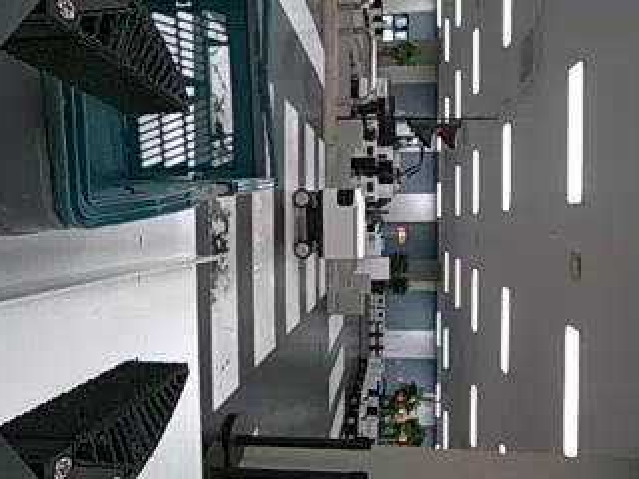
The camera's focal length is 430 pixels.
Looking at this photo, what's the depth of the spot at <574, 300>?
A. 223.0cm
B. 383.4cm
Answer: B. 383.4cm
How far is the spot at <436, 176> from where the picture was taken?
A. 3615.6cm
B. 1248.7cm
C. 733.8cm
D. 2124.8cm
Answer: B. 1248.7cm
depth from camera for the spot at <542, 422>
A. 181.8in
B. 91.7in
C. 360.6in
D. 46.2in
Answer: A. 181.8in
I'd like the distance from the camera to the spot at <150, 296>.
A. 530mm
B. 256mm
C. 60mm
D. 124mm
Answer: A. 530mm
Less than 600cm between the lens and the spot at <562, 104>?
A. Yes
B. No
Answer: A. Yes
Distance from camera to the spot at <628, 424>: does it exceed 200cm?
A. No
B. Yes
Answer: B. Yes
